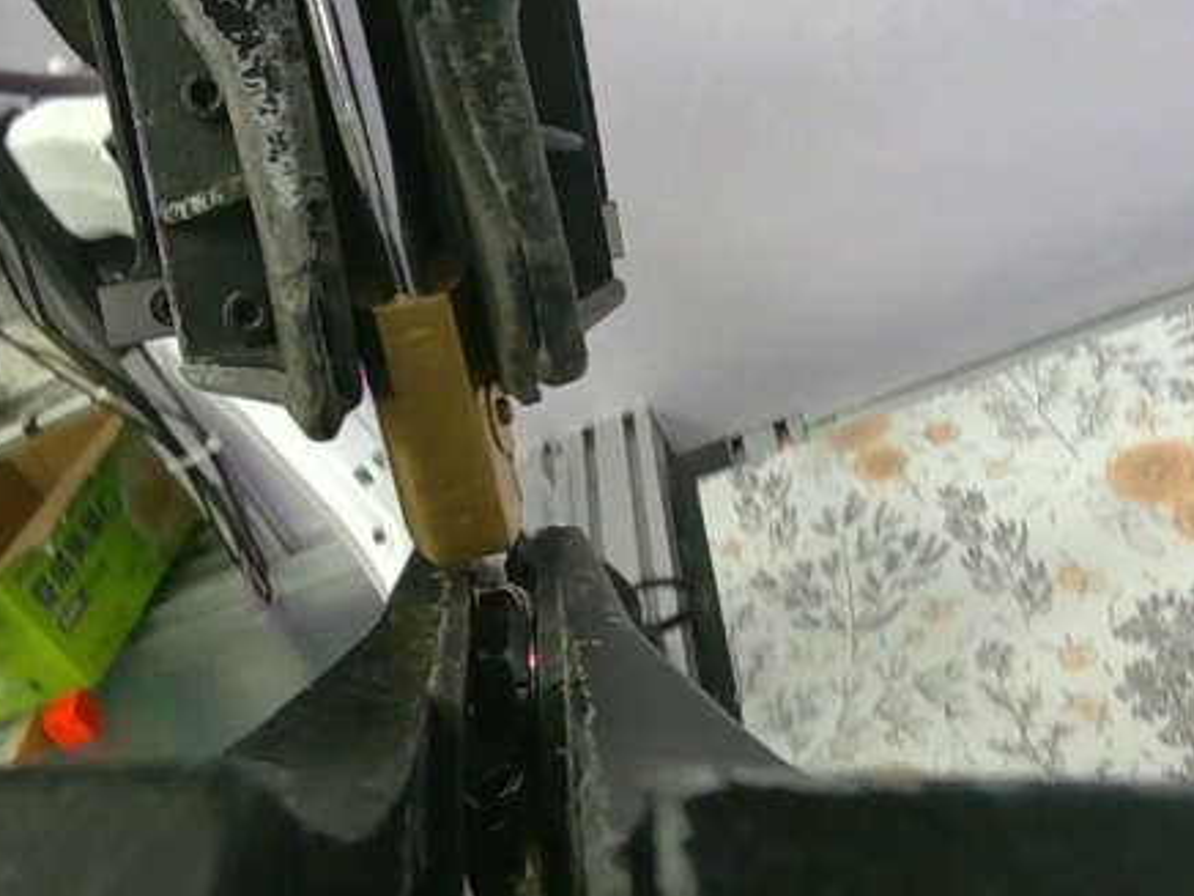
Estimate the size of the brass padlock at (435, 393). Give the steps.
Actual size ~ 2.7 cm
Edges: (414, 298), (474, 560)
Apparent size = sqrt((474 - 414)**2 + (560 - 298)**2) = 269 px
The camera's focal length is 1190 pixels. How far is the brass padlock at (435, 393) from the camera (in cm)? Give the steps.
Distance from the camera = focal length * actual size / apparent size = 1190 * 2.7 / 269 = 11.9 cm
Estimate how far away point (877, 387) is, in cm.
80.2
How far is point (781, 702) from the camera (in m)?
0.566
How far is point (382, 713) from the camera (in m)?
0.087
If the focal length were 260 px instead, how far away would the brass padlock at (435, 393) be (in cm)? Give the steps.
Distance from the camera = focal length * actual size / apparent size = 260 * 2.7 / 269 = 2.6 cm
